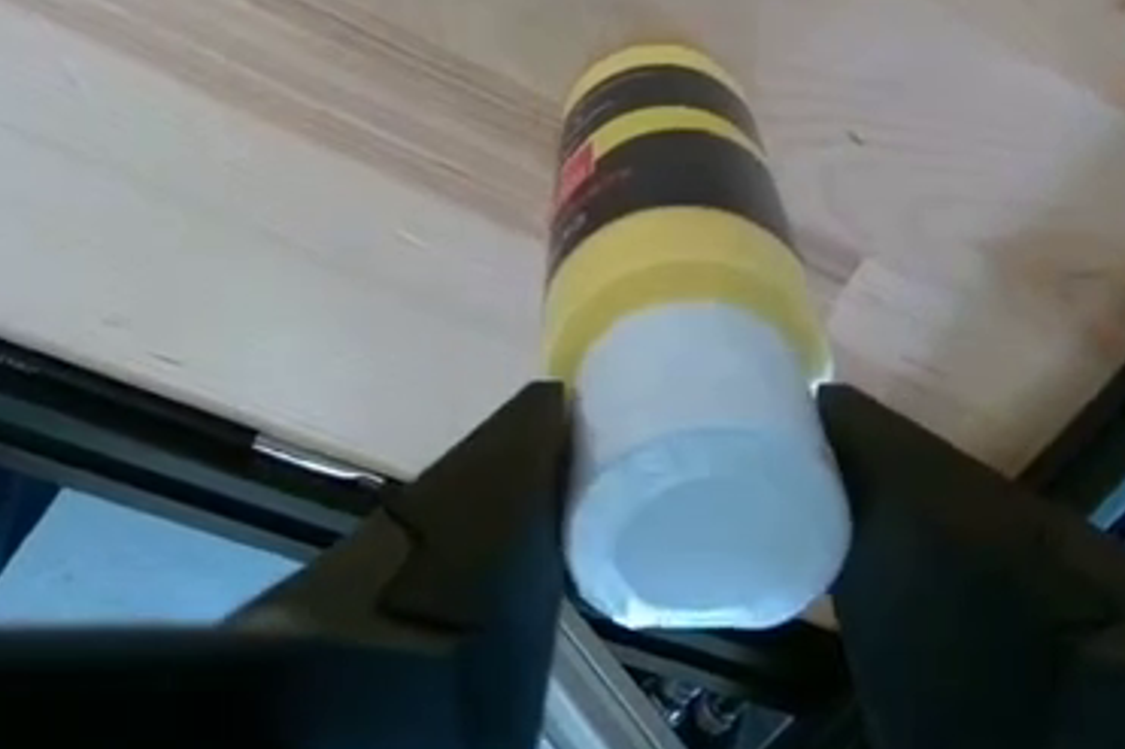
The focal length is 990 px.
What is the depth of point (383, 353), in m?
0.20
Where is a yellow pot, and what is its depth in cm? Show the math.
Location: (668, 313)
Opposite edges: (542, 352), (817, 324)
Size in the image = √((817 - 542)² + (352 - 324)²) = 276 px
Actual size ≈ 3.0 cm
Depth = focal length × actual size / size in the image = 990 × 3.0 / 276 = 10.8 cm
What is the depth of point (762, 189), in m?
0.13
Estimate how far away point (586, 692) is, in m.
0.21
